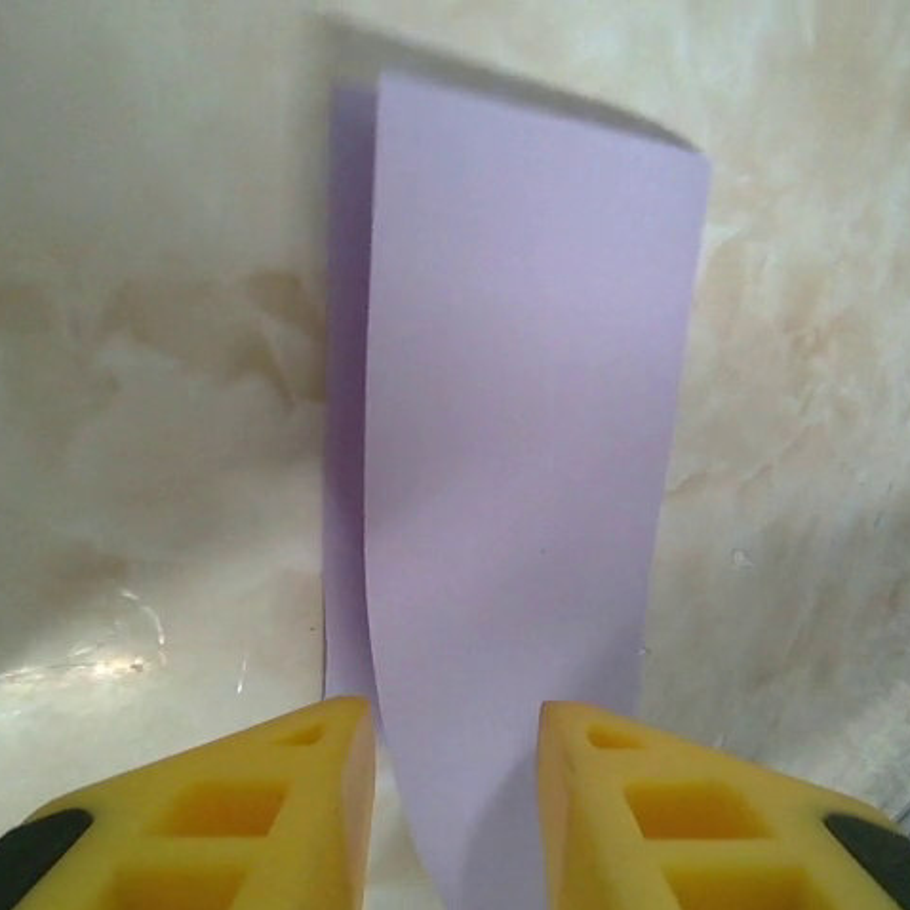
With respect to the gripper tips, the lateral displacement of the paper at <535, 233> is 1.5 cm right.
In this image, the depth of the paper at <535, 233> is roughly 14.0 cm.
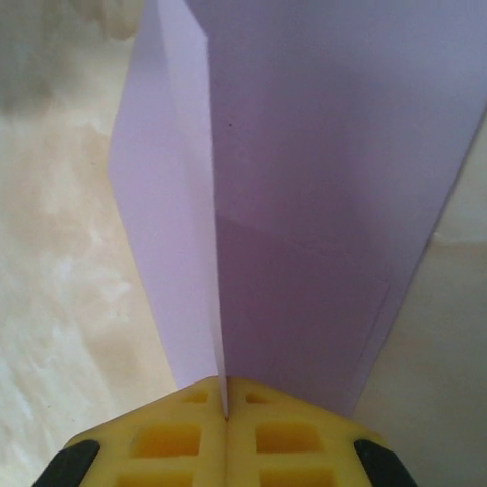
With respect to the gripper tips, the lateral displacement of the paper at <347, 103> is 2.6 cm right.
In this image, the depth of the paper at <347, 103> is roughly 8.5 cm.
